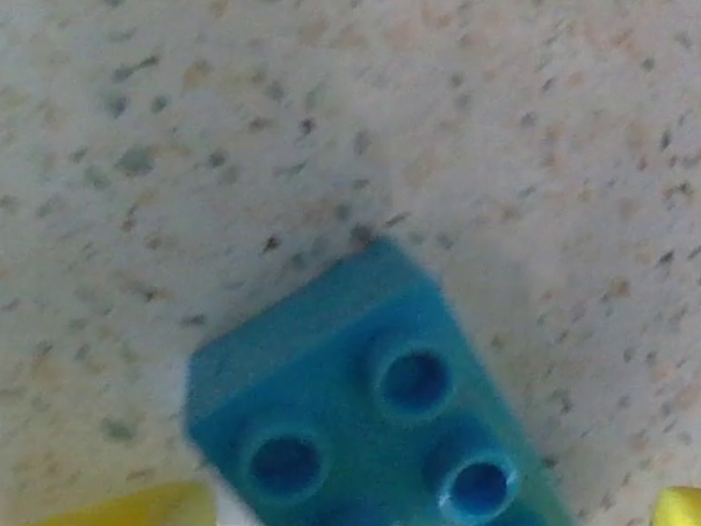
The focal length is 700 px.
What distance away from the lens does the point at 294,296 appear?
9.2 cm

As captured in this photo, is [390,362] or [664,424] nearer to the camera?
[390,362]

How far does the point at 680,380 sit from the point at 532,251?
36mm

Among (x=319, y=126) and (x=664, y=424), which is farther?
(x=664, y=424)

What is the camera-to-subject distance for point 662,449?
112 millimetres

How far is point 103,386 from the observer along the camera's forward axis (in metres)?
0.092

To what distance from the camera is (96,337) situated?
9.0cm

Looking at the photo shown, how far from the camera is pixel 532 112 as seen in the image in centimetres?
9.3

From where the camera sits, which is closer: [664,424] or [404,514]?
[404,514]

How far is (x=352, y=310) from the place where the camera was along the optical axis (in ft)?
0.260

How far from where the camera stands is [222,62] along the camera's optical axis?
84 millimetres

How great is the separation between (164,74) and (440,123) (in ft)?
0.112

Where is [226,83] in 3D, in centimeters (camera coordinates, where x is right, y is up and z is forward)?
(-1.5, 2.1, 8.5)

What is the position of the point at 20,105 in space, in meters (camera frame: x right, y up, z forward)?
(-0.037, 0.018, 0.082)

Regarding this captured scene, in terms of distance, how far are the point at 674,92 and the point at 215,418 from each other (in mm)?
76

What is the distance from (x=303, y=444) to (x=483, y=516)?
0.023 metres

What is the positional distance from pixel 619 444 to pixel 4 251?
3.65 inches

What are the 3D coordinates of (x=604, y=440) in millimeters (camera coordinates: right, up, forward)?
(41, -29, 110)

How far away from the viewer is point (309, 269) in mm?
93

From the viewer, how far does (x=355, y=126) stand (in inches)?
3.51

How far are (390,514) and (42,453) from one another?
0.046 meters
